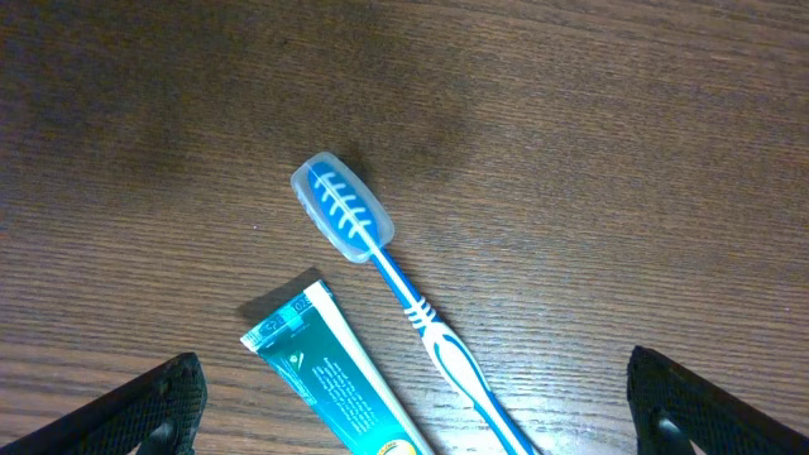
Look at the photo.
How far are the gripper fingertips from the blue-and-white toothbrush? Measure in cm.
5.5 cm.
Looking at this frame, should the TCP go left to align with the teal toothpaste tube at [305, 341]?
Yes.
Please estimate how far the teal toothpaste tube lies ahead of the gripper tips along its pointing axis. Measure in cm.
4.3 cm.
